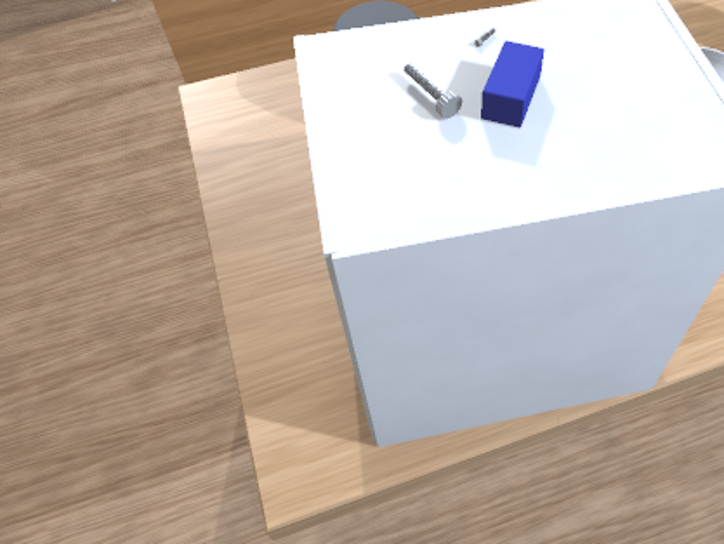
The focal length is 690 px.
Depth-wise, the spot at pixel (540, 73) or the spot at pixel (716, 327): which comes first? spot at pixel (540, 73)
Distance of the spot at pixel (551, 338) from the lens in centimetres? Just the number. 43.1
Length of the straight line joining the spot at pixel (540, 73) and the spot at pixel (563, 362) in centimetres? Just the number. 20.1
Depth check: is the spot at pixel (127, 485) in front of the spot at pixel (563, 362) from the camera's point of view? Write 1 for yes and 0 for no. 0
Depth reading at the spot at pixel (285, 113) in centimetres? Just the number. 75.1
